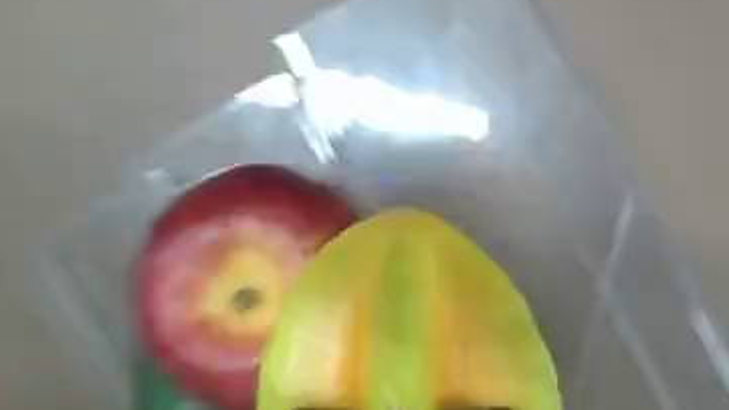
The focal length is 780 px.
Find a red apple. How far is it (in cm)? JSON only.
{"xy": [227, 251], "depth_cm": 22.8}
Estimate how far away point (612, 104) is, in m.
0.39
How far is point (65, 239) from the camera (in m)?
0.38
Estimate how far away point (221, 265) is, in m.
0.23
